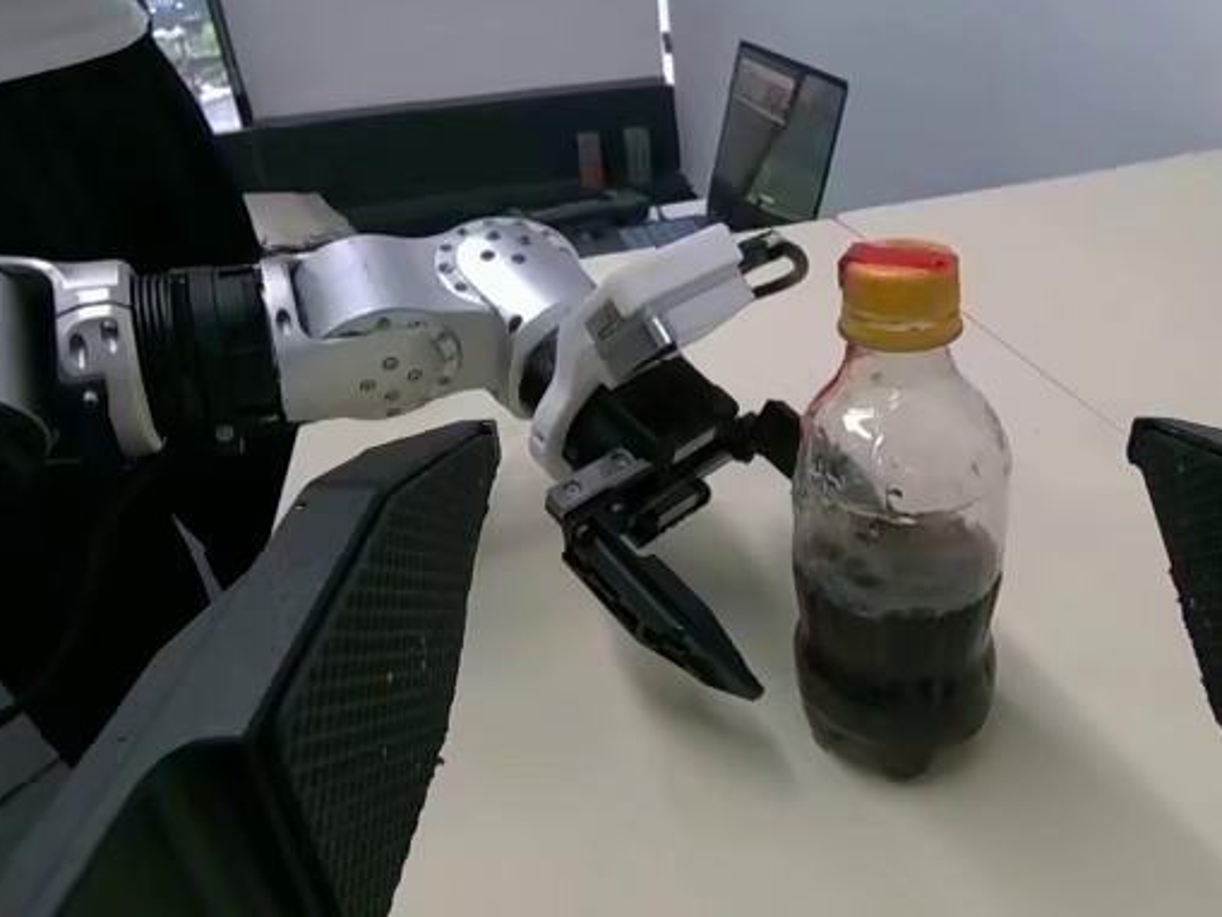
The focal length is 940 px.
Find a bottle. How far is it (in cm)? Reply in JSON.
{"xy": [901, 486], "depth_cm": 24.7}
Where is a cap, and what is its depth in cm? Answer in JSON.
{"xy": [901, 286], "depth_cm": 23.5}
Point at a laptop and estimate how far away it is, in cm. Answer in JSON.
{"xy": [783, 118], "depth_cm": 92.7}
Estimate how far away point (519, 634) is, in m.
0.343
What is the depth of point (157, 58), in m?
0.813
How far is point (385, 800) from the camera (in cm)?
7.1
